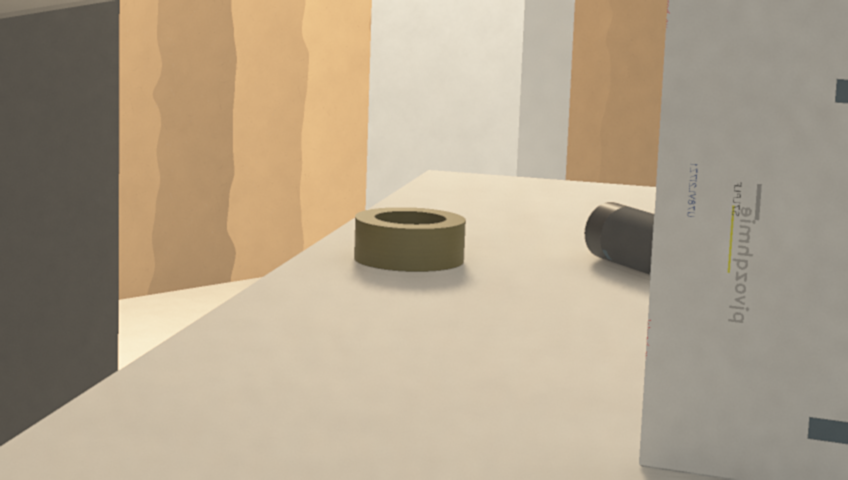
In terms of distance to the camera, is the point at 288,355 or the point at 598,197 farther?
the point at 598,197

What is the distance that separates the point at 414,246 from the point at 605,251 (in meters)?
0.088

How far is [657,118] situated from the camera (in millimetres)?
4774

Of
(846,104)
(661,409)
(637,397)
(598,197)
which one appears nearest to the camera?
(846,104)

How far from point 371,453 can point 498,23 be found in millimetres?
2004

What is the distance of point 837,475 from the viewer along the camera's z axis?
0.525m

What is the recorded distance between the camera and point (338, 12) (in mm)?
3974

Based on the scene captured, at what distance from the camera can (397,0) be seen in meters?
2.545

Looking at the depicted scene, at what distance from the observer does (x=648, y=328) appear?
537mm

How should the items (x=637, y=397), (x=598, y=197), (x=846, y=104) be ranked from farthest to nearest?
(x=598, y=197)
(x=637, y=397)
(x=846, y=104)

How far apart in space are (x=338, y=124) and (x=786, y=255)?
353.1cm

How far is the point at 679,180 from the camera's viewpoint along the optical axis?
0.526 meters

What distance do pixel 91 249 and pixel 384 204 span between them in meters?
1.067

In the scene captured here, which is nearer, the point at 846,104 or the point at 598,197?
the point at 846,104

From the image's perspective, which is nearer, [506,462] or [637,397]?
[506,462]

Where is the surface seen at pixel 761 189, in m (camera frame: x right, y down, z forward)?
(0.095, -0.014, 0.518)

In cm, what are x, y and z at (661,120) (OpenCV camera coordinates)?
(6.7, -3.4, 52.5)

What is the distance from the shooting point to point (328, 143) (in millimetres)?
4018

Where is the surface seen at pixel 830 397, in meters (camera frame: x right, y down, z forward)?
(0.115, 0.044, 0.522)

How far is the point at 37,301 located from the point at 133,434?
1314 millimetres

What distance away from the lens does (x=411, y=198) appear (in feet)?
3.168

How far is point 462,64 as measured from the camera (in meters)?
2.540
